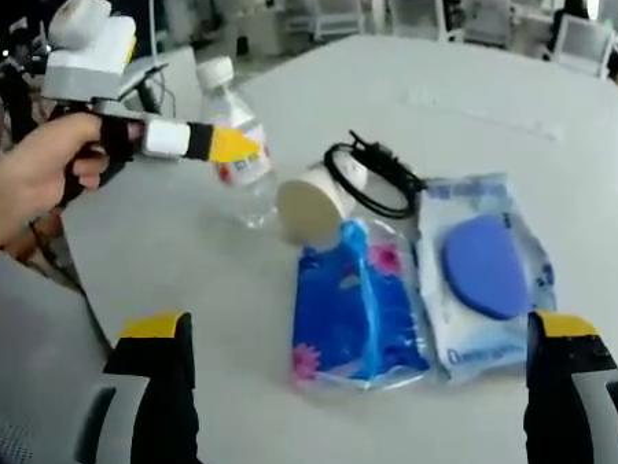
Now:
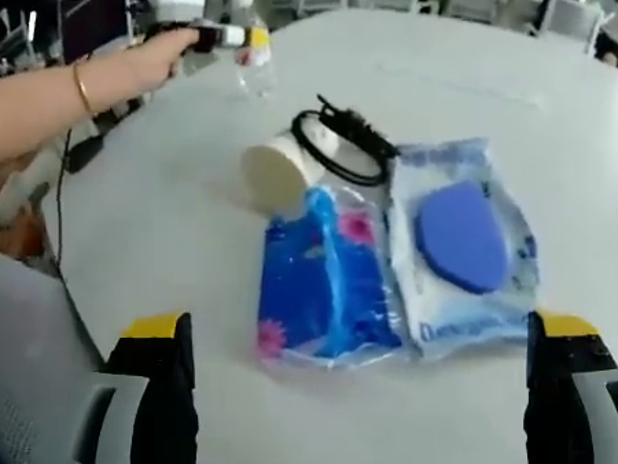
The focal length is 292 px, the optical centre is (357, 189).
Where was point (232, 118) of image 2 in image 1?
hidden
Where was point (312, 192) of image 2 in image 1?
[346, 225]
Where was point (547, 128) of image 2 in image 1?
[563, 157]
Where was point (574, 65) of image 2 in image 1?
[588, 91]
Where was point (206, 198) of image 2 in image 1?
[237, 226]
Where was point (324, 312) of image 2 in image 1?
[358, 339]
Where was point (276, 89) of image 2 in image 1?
[301, 119]
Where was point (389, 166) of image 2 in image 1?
[416, 200]
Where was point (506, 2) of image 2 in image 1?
[519, 24]
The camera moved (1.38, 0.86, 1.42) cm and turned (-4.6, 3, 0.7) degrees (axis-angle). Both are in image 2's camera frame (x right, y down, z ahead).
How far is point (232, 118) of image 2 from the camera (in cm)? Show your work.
In image 1: hidden, so can't triangulate
Estimated depth ~ 40.4 cm
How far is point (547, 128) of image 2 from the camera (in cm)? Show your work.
In image 1: (563, 157)
Lens distortion: too large to triangulate
Estimated depth ~ 35.3 cm
